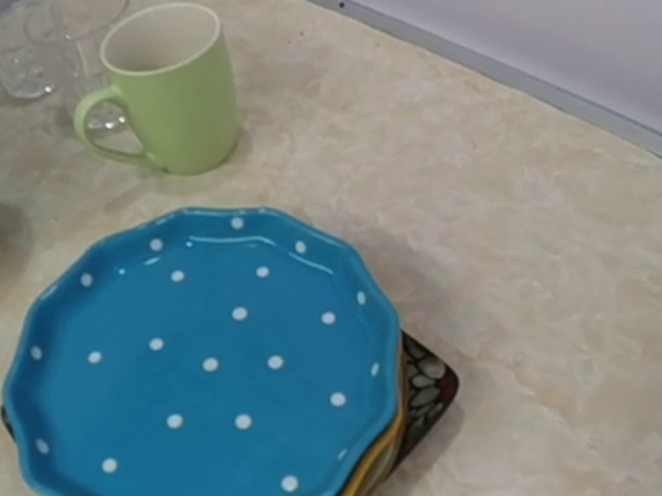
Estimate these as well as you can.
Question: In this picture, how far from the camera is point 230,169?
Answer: about 57.4 cm

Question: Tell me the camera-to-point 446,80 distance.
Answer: about 61.2 cm

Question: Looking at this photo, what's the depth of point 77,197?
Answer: about 57.5 cm

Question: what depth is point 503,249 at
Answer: about 49.5 cm

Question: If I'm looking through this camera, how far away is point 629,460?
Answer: about 39.2 cm

